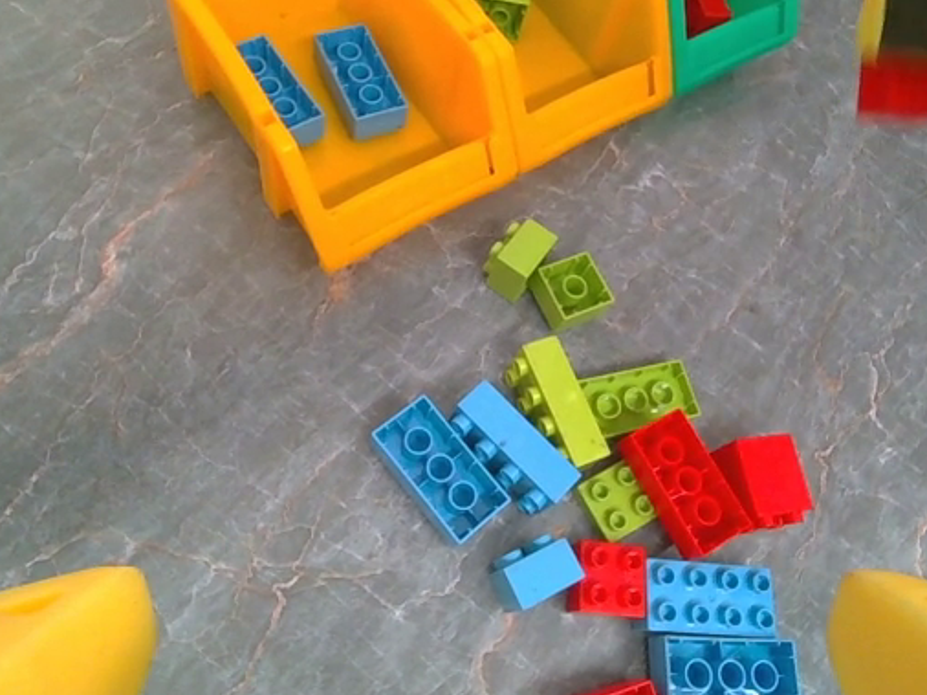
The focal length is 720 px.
Looking down the gripper's axis, the fingertips are behind the light blue plastic brick seen at (429,461) by 20.2 cm.
The TCP must translate sideways to align with the light blue plastic brick seen at (429,461), by 2.7 cm left.
Ignoring sideways offset, the blue lego seen at (539,571) is ahead of the fingertips along the gripper's pointing direction by 16.7 cm.
